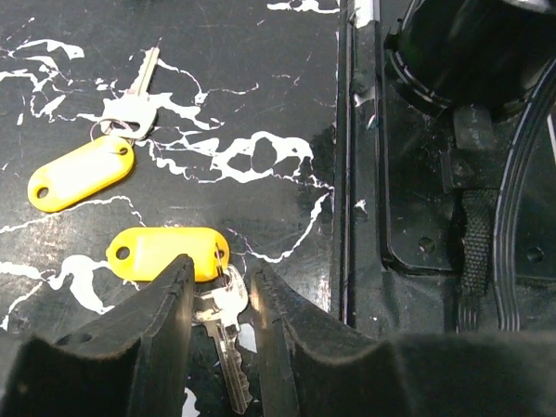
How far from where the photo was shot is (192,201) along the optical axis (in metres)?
0.17

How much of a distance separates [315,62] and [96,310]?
15.1 cm

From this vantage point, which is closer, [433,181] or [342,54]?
[433,181]

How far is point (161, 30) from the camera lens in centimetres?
20.3

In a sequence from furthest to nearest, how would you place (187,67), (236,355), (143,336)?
(187,67) → (236,355) → (143,336)

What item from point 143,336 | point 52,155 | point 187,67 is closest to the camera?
point 143,336

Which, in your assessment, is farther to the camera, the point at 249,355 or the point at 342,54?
the point at 342,54

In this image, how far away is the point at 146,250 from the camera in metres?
0.15

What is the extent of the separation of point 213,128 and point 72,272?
0.09 m

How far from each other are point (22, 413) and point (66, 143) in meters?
0.17

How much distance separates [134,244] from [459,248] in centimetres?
12.7

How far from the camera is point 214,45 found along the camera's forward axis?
0.20m

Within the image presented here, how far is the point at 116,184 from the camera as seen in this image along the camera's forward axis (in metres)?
0.17

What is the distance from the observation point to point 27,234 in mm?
157

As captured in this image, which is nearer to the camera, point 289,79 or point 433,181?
point 433,181

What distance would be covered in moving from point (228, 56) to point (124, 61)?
52mm

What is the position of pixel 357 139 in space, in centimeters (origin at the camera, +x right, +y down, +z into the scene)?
(3.5, -3.1, 18.7)

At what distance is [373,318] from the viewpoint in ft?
0.52

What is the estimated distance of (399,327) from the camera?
158mm

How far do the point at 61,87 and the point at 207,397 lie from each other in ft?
0.52

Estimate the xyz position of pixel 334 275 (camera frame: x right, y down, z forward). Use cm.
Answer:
(2.2, 2.6, 16.2)

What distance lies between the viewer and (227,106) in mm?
188

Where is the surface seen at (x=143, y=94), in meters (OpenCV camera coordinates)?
(-0.064, -0.054, 0.185)
